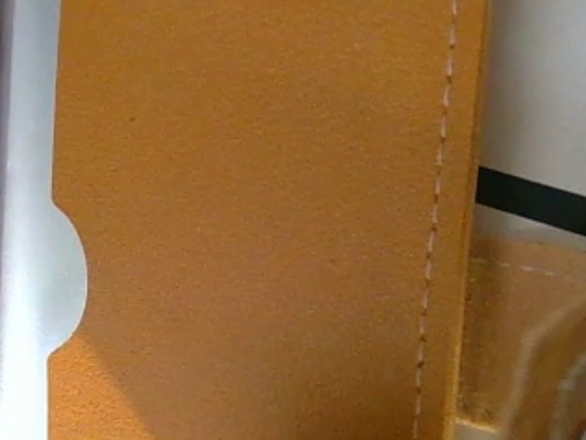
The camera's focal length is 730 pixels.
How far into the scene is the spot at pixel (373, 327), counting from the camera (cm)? 8.0 centimetres
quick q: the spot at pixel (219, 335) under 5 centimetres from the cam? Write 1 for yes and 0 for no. 0
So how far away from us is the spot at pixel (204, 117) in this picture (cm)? 8.9 centimetres
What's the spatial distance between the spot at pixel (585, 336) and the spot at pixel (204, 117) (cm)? 4.9 centimetres
